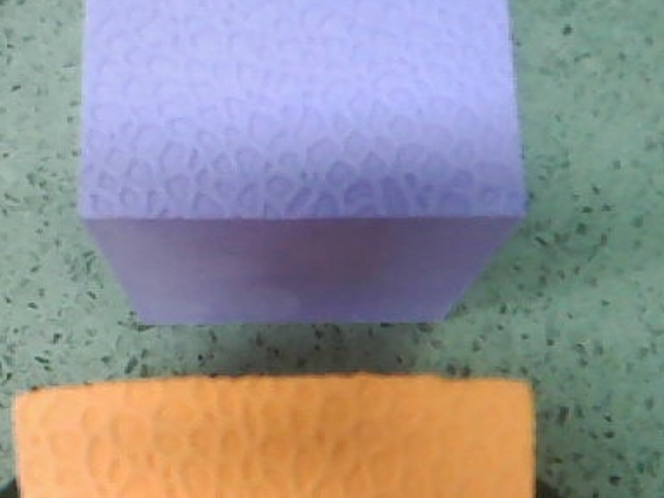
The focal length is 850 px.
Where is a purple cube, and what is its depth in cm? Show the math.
Pixel: (301, 120)
Opposite edges: (83, 130), (517, 130)
Size in the image = 517 − 83 = 434 px
Physical size ≈ 5.9 cm
Distance from the camera = focal length × physical size / size in the image = 850 × 5.9 / 434 = 11.6 cm
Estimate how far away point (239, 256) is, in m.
0.127
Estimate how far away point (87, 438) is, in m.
0.091
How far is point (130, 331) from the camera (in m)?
0.168
